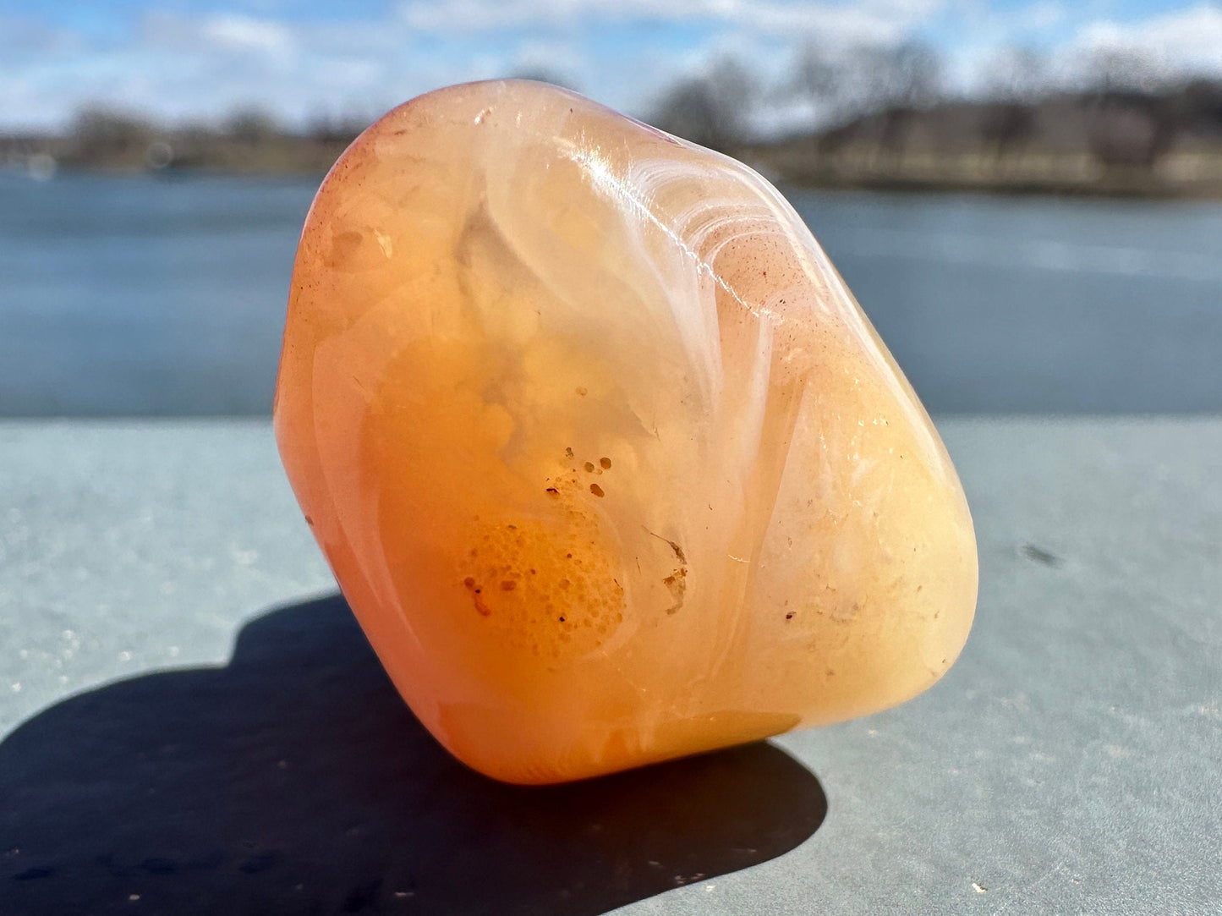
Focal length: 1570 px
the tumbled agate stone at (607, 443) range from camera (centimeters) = 6
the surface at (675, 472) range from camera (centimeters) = 6
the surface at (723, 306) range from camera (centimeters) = 6
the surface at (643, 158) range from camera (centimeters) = 6
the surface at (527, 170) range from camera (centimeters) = 6
